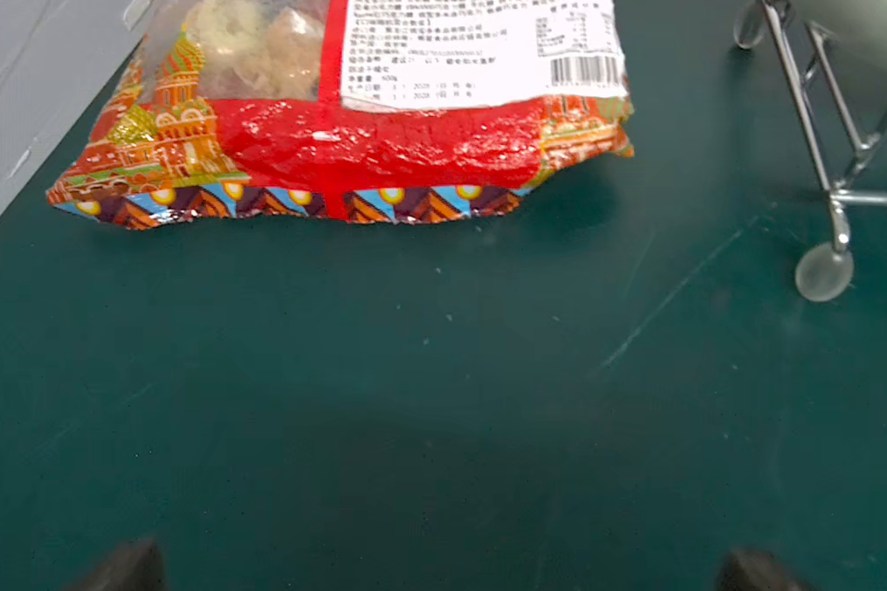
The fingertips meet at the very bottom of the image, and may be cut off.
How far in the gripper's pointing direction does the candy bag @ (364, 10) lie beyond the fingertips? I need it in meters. 0.169 m
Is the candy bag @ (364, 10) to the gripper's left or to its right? left
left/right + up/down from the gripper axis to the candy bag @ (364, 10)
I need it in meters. left by 0.029 m, up by 0.063 m
